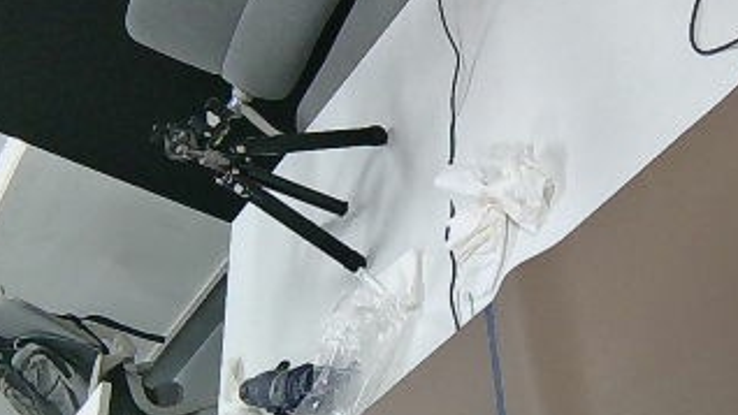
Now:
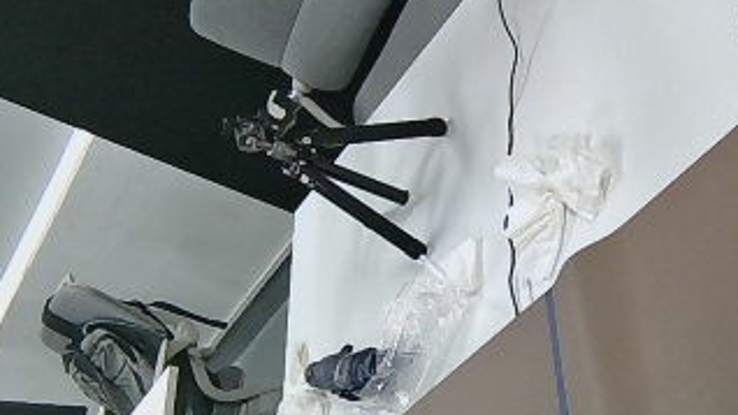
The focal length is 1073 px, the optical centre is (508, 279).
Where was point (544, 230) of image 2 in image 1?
[485, 242]
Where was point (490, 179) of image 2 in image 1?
[431, 190]
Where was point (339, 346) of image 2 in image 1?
[276, 362]
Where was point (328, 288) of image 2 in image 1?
[265, 302]
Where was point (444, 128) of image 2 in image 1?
[384, 137]
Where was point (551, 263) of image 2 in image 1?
[492, 276]
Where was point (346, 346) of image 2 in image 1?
[283, 362]
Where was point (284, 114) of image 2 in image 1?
[217, 121]
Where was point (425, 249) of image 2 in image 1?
[364, 261]
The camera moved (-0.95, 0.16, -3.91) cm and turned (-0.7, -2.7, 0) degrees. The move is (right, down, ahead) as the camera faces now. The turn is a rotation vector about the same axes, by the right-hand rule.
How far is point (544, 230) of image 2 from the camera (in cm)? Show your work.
Match in image 1: (485, 242)
Lens distortion: small
With the camera's turn undone = (485, 242) rotated by (0.7, 2.7, 0) degrees = (536, 229)
Shift in x = 536 − 544 = -8 px, too small to triangulate
Depth by eye ≈ 115.8 cm
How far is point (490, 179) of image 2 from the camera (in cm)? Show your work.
Match in image 1: (431, 190)
Lens distortion: small
With the camera's turn undone = (431, 190) rotated by (0.7, 2.7, 0) degrees = (482, 177)
Shift in x = 482 − 490 = -8 px, too small to triangulate
Depth by eye ≈ 130.4 cm
